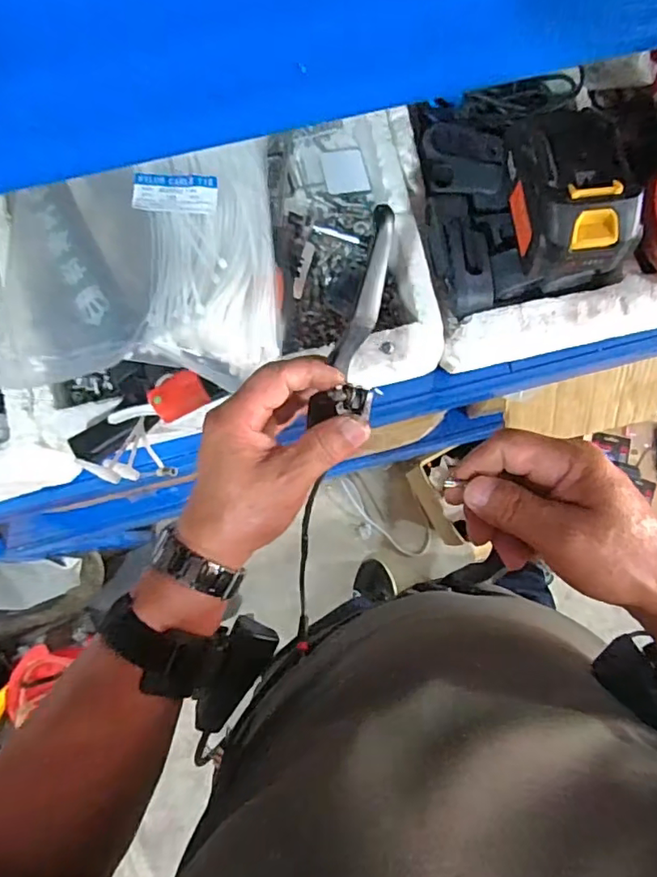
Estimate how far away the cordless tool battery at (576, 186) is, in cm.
39.9
